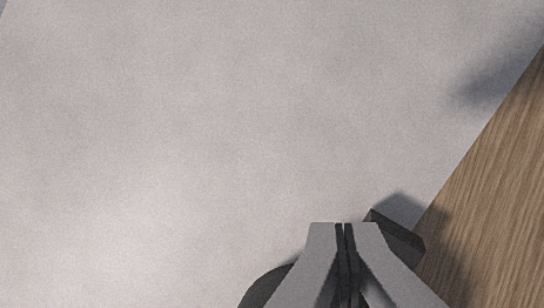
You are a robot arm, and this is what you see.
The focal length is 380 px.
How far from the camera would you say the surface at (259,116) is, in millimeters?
I'd say 212 millimeters.
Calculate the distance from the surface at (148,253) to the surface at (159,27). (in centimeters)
Around 13.4 centimeters, point to point.
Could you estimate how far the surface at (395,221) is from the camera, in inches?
It's 8.2 inches away.
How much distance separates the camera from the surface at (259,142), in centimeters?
The camera is 21.5 centimeters from the surface at (259,142).
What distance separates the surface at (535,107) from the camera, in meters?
Maybe 0.180 meters.
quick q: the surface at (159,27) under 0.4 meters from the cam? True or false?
true
